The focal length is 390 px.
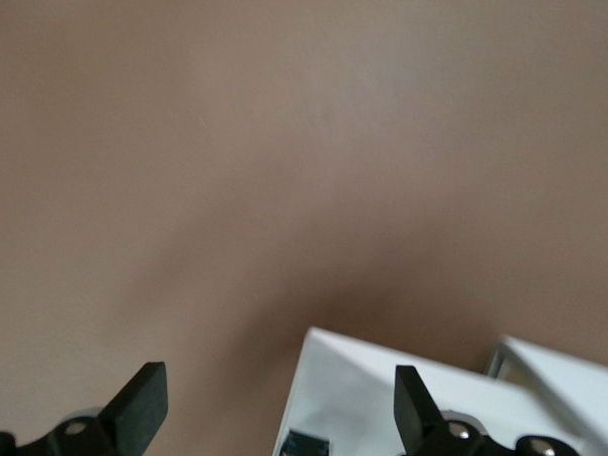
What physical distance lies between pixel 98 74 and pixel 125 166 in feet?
0.28

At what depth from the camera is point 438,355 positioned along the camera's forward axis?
13.95 inches

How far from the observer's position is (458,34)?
31.8 centimetres

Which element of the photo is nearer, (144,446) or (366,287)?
(144,446)

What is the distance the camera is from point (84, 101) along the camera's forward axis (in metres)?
0.36

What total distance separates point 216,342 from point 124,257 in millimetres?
121

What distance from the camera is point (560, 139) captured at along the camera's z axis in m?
0.32

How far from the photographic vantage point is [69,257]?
38.3cm

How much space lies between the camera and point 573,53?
1.018ft

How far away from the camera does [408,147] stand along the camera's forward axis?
33.4cm

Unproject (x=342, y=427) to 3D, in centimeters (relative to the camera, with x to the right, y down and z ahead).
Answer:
(2.8, 14.5, 27.9)

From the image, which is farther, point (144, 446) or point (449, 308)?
point (449, 308)

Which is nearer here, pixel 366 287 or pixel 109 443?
pixel 109 443

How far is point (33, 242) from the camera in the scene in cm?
38.5

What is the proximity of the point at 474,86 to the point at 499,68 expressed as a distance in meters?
0.02

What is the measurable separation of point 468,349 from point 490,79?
0.24m

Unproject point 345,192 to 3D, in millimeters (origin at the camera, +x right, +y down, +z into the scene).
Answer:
(37, -31, 345)

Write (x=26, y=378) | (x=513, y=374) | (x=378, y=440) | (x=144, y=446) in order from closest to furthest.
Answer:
(x=144, y=446) < (x=378, y=440) < (x=513, y=374) < (x=26, y=378)

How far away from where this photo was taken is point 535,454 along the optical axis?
0.302ft

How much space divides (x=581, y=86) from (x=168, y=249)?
1.261 ft

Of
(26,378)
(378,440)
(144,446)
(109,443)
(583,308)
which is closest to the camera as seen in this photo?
(109,443)

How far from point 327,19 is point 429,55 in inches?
3.60

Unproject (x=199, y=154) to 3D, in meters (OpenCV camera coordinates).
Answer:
(-0.095, -0.067, 0.355)
